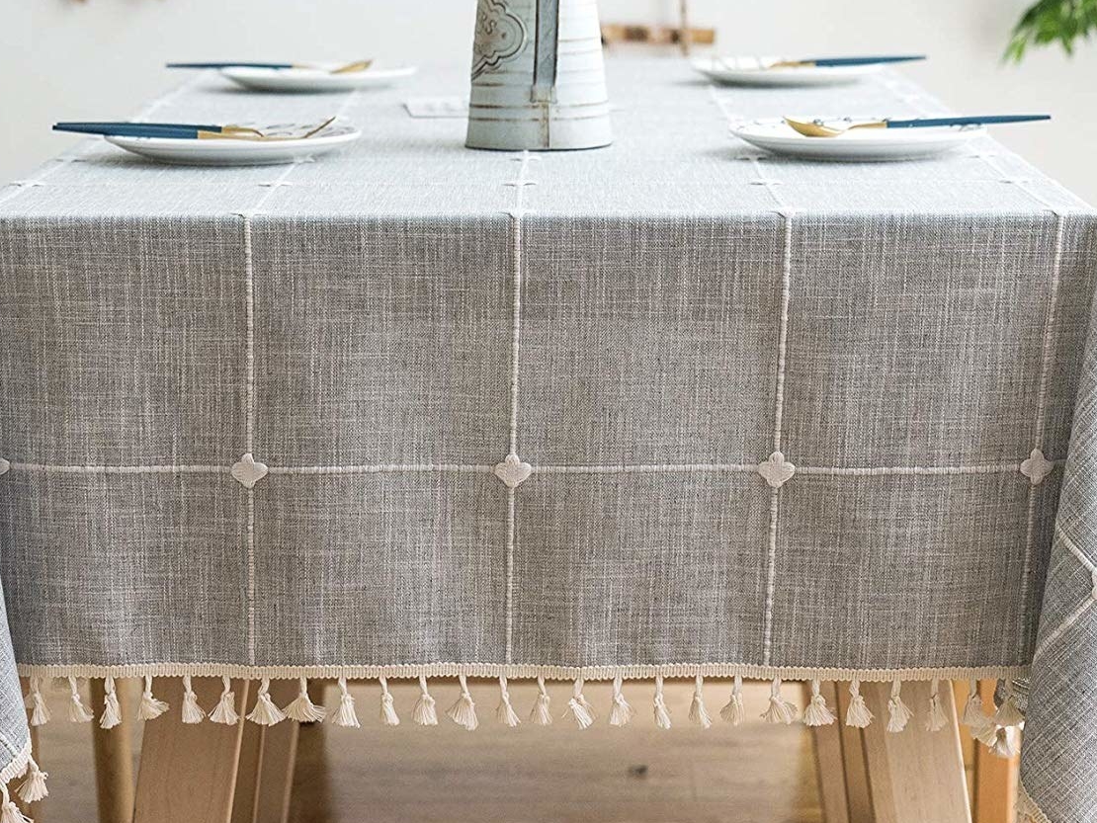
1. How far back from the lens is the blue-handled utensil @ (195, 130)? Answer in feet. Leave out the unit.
7.6
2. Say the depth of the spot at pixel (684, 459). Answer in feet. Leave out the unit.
6.8
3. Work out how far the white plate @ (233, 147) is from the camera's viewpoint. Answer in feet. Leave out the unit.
7.4
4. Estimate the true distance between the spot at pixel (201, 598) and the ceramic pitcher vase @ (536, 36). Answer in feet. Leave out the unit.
1.9
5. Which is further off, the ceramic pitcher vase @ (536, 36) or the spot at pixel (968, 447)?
ceramic pitcher vase @ (536, 36)
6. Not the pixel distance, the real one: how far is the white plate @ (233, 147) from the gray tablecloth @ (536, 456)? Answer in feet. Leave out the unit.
1.3
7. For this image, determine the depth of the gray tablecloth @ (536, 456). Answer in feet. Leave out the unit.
6.8
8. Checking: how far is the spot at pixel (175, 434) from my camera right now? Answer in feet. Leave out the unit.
6.8
